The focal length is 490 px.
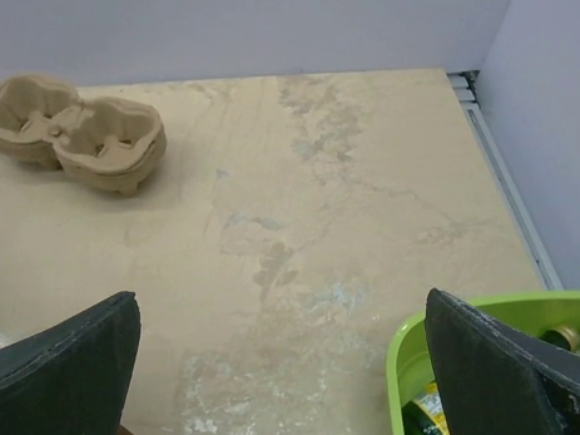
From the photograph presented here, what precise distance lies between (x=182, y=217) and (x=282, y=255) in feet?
0.412

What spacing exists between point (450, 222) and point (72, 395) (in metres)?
0.534

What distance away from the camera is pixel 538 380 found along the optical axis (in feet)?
0.269

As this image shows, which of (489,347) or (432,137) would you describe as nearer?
(489,347)

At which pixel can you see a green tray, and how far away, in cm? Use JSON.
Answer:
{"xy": [414, 361], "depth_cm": 45.8}

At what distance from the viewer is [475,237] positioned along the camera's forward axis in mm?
567

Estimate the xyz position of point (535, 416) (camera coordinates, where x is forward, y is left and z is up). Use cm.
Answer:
(8.3, -4.2, -3.4)

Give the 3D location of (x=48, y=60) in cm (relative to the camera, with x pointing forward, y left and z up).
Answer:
(66.1, 32.3, 20.8)

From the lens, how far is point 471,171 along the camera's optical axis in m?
0.627

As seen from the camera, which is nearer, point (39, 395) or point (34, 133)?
point (39, 395)

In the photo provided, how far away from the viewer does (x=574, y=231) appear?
1.850 ft

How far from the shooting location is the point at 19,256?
0.532m

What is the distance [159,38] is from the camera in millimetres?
657

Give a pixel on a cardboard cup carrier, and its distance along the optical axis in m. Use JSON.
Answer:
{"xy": [69, 136], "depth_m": 0.548}

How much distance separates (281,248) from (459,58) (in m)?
0.419

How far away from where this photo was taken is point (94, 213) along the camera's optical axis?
0.569 metres

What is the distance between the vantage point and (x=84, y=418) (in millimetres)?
106

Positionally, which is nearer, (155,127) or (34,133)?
(155,127)

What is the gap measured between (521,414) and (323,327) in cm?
41.6
